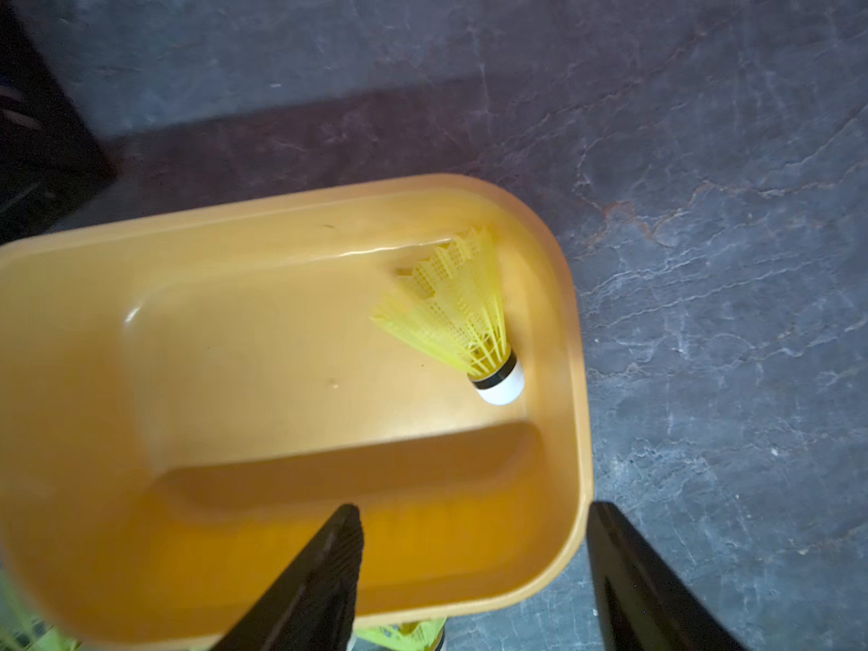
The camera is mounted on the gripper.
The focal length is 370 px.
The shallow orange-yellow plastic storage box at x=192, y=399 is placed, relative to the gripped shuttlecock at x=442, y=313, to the left in this shot.
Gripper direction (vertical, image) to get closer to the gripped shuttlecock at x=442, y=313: up.
